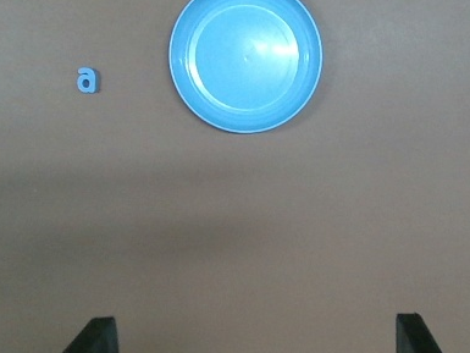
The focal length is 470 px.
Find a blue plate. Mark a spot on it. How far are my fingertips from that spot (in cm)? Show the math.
Where the fingertips would meet: pixel (258, 321), depth ≈ 16.4 cm
Blue plate: pixel (244, 40), depth ≈ 62.4 cm
Ahead = object depth − fingertip depth = 62.4 − 16.4 = 46.0 cm
Right of the fingertips ≈ -4.8 cm
Down from the fingertips ≈ -20.3 cm
Straight-line distance = √(ahead² + right² + down²) = √(46.0² + (-4.8)² + (-20.3)²) = 50.5 cm
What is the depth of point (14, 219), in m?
0.657
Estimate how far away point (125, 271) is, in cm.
67.0
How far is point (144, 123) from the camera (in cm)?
64.3
